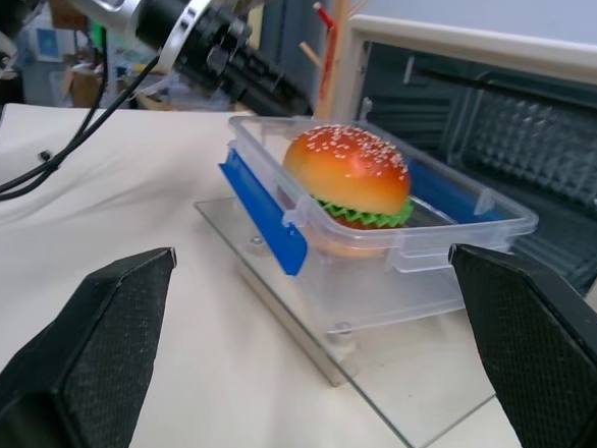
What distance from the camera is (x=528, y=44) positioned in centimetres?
24.4

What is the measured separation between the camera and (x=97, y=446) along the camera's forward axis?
0.061 meters

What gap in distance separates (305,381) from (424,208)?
0.156m

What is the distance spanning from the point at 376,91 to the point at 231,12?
163 mm

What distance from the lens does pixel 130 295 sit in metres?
0.075

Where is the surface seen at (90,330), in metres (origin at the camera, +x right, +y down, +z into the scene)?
(-0.032, 0.017, 0.062)

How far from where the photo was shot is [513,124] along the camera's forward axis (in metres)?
0.451

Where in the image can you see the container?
(385, 228)

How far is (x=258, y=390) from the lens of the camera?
8.49 inches

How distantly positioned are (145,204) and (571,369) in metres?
0.381

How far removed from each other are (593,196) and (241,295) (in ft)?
1.141

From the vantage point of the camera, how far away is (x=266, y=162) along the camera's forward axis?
239 mm

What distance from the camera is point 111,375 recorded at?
0.066 m

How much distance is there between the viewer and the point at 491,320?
3.25 inches

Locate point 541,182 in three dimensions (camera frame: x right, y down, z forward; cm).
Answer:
(26.3, -4.5, 43.3)

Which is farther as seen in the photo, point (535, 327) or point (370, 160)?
point (370, 160)

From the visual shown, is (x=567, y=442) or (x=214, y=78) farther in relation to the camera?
(x=214, y=78)
